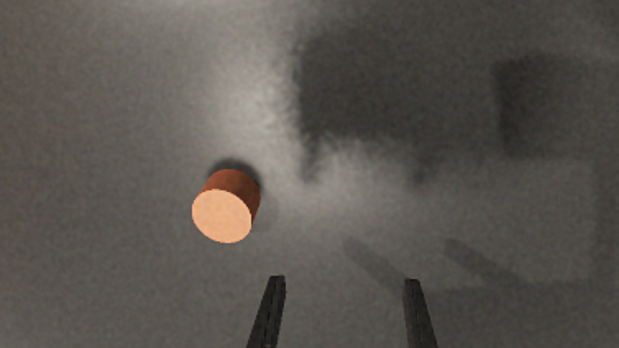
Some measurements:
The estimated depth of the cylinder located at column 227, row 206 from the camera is 174 millimetres.
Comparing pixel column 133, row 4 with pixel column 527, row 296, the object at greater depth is pixel column 527, row 296.
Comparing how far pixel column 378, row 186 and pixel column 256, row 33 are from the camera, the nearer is pixel column 256, row 33.
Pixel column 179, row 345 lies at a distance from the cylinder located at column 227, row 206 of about 151 millimetres.
